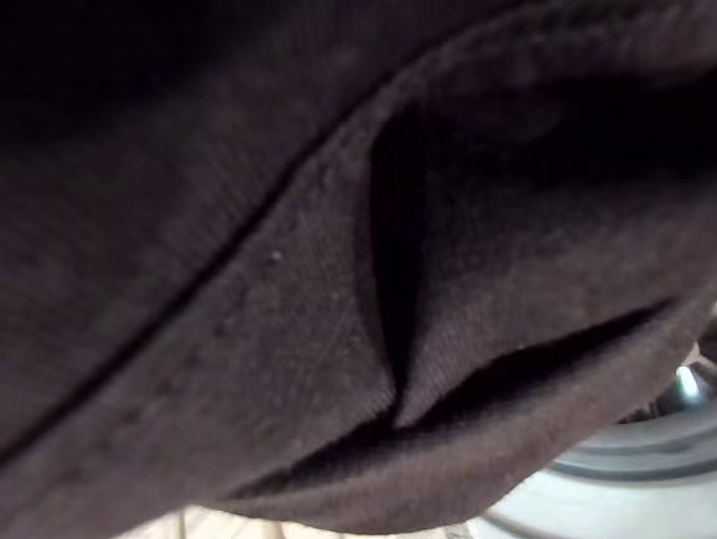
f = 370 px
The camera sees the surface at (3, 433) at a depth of 5 cm.
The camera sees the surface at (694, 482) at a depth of 21 cm.
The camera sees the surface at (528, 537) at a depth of 26 cm.
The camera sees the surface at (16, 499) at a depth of 5 cm.
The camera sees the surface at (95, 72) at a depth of 4 cm.
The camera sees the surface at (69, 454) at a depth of 5 cm.
